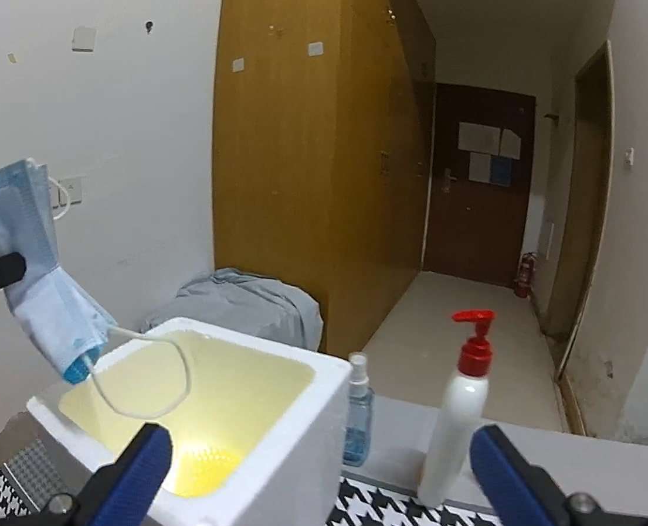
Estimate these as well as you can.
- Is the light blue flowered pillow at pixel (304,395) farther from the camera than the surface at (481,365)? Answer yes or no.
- Not in the image
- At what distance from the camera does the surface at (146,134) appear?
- 46.6 in
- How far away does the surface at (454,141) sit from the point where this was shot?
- 134.5 in
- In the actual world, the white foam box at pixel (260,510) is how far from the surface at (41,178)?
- 9.2 in
